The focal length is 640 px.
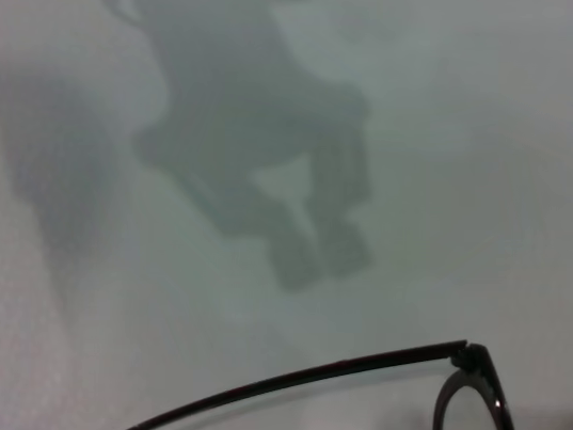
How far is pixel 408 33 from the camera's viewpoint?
0.304 meters

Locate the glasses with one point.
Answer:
(309,378)

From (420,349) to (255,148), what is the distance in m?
0.102

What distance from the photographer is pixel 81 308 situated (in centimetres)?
22.4

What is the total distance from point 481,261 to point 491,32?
121mm

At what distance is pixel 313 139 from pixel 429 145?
5.2 centimetres

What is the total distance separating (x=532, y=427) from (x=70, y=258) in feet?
0.586

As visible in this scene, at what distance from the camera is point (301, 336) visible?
0.235 m

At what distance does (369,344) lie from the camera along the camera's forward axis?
239mm

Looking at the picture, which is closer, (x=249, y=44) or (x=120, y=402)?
(x=120, y=402)

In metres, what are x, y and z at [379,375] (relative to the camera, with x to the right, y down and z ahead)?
(0.034, 0.058, 0.235)

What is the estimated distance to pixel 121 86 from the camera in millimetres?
261

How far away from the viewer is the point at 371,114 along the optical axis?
11.05 inches

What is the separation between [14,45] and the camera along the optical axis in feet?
0.850

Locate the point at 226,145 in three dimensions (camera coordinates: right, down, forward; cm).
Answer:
(-2.4, -2.8, 26.0)

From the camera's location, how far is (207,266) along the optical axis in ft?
0.783

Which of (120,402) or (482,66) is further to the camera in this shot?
(482,66)
